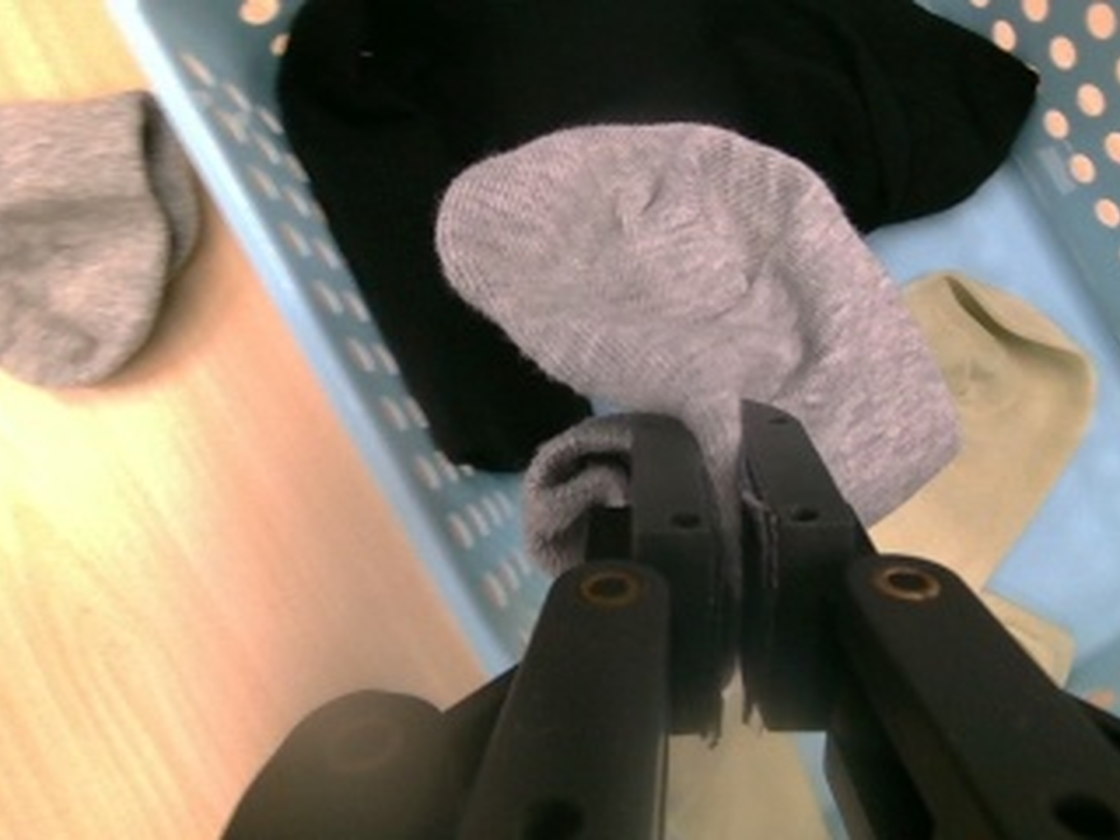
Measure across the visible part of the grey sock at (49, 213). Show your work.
Real span ≈ 8.0 cm
Edge pixels: (38, 101), (66, 383)
Span in the image = √((66 − 38)² + (383 − 101)²) = 283 px
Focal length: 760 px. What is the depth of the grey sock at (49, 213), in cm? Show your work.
Distance = focal length × real span / span in the image = 760 × 8.0 / 283 = 21.5 cm
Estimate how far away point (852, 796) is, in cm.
7.1
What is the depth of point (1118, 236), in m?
0.22
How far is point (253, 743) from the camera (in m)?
0.24
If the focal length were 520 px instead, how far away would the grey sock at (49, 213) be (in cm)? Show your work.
Distance = focal length × real span / span in the image = 520 × 8.0 / 283 = 14.7 cm
